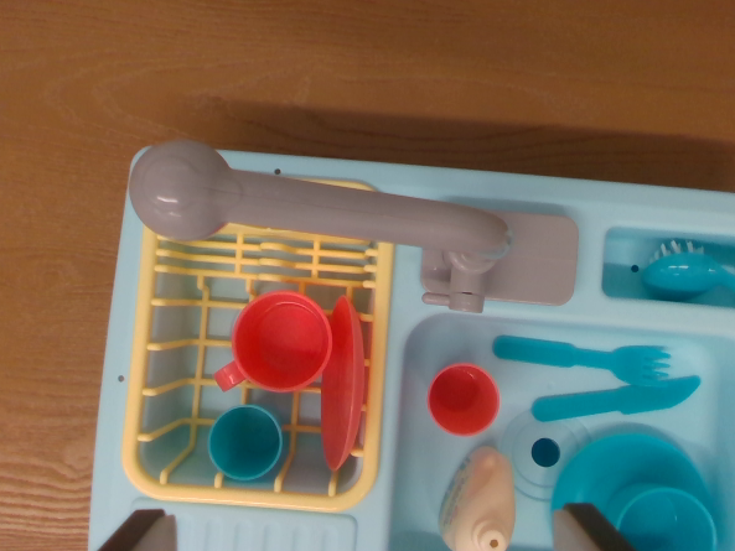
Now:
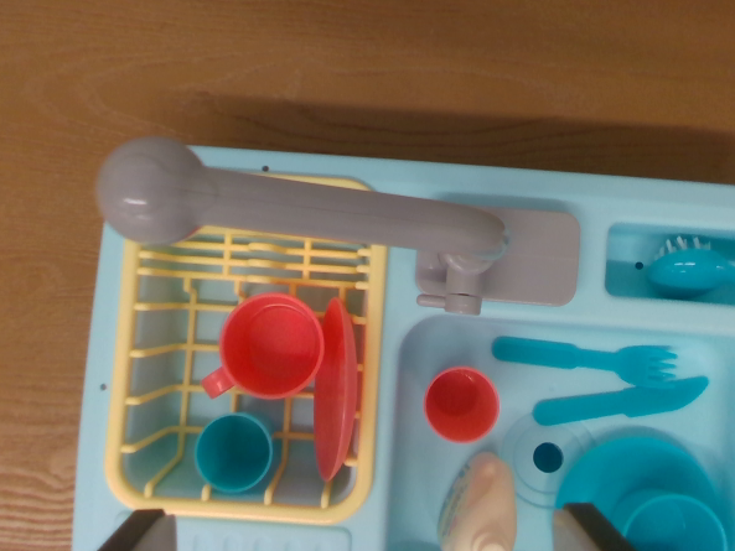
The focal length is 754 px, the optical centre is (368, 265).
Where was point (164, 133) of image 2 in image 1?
[178, 136]
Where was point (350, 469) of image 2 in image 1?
[356, 460]
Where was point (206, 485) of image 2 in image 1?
[218, 474]
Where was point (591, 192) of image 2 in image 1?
[589, 197]
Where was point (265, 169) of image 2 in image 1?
[278, 171]
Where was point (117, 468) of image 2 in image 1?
[133, 456]
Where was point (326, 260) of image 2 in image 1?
[334, 260]
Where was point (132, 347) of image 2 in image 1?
[148, 340]
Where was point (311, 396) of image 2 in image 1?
[319, 391]
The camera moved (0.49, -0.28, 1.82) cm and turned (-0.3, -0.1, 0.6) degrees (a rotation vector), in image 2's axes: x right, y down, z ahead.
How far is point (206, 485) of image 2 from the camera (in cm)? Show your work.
Same point in image 1: (218, 474)
Lens distortion: small
Without the rotation = (218, 474) rotated by (0.3, 0.1, -0.6) degrees = (222, 471)
Parallax in x = 222 - 206 = 16 px
Pixels from centre = 222 - 368 = -146 px
Depth = (focal length · move right - pixels from centre · move ahead) / parallax = (754 · 0.49 - (-146) · 1.82) / 16 = (369.46 - (-265.72)) / 16 = 635.18 / 16 = 39.7 cm
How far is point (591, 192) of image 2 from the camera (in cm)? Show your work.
Same point in image 1: (589, 197)
Lens distortion: small
Without the rotation = (589, 197) rotated by (0.3, 0.1, -0.6) degrees = (590, 191)
Parallax in x = 590 - 591 = -1 px, too small to triangulate
Depth ≈ 41.0 cm
